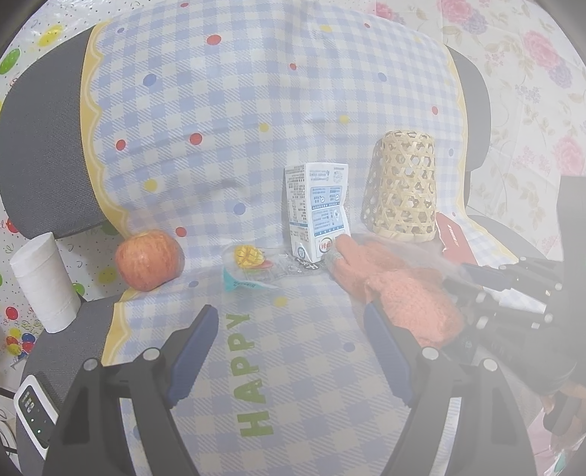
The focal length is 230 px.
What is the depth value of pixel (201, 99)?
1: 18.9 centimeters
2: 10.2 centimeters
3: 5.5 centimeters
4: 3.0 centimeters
1
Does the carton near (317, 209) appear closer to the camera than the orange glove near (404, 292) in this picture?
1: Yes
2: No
2
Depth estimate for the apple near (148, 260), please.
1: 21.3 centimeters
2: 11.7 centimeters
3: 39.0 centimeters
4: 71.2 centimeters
1
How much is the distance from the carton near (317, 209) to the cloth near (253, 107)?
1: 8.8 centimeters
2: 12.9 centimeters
2
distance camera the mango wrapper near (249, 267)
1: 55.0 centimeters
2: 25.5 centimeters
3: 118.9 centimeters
2
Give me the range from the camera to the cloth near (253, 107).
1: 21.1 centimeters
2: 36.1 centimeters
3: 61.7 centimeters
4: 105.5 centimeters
1
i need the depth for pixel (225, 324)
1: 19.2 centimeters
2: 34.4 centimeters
1
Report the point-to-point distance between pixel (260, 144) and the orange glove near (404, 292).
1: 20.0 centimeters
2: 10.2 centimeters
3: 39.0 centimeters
1
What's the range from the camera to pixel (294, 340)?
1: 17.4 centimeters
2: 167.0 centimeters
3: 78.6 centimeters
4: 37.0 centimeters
1
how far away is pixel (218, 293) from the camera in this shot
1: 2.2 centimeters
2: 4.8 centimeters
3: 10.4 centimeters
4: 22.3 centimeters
4
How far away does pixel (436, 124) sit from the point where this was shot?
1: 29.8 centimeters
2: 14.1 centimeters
1
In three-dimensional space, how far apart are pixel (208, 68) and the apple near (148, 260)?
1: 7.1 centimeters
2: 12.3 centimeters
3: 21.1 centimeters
3
